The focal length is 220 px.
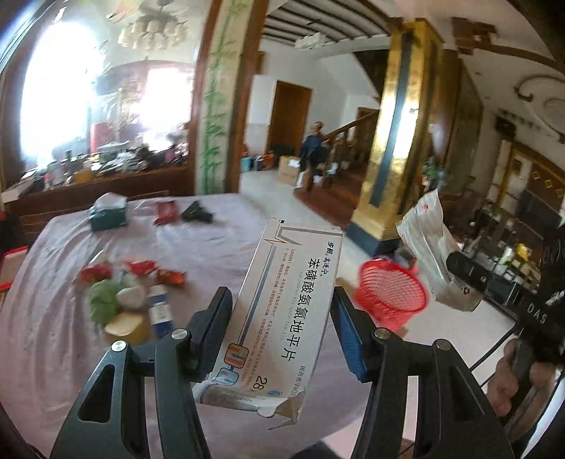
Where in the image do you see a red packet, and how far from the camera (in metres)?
(166,212), 0.680 metres

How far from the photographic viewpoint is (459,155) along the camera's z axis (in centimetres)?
263.1

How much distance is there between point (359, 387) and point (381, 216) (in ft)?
6.450

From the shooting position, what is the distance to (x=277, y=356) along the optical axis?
86 millimetres

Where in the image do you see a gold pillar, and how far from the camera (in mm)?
(392, 141), 1702 mm

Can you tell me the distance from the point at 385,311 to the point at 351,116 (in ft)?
19.130

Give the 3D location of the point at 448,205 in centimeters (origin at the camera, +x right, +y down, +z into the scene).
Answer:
(285.4, -48.8, 286.5)

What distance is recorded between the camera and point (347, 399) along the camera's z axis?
0.252m

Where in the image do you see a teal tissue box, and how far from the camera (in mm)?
(108, 212), 542 mm

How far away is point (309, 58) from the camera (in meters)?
3.894

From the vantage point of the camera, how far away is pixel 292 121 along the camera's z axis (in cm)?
473.8

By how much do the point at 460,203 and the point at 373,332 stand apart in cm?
343.9

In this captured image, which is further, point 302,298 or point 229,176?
point 229,176

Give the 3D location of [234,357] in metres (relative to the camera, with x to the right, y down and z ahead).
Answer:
(-0.021, 0.056, 0.086)

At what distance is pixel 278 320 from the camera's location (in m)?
0.097

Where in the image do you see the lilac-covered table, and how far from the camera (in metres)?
[219, 247], 0.579 metres

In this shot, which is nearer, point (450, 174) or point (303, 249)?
point (303, 249)

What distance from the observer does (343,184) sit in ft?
10.299

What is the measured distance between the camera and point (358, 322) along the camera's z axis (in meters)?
0.082

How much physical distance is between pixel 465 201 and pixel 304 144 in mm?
2537

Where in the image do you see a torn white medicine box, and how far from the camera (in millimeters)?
(283, 311), 100 millimeters

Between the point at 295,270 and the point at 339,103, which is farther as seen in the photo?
the point at 339,103

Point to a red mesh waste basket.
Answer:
(392, 293)
